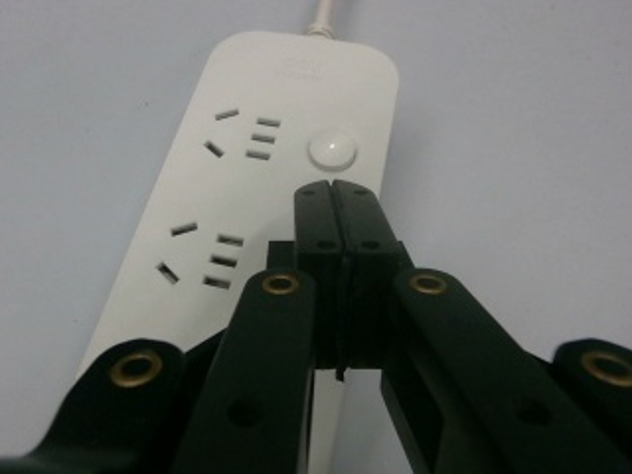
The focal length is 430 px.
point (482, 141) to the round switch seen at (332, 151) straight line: 7.5 cm
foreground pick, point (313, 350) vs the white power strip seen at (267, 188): point (313, 350)
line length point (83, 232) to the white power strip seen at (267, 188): 8.1 cm
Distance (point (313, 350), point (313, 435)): 4.6 cm
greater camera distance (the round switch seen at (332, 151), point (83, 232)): point (83, 232)
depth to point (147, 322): 11.6 cm
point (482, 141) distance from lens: 17.6 cm
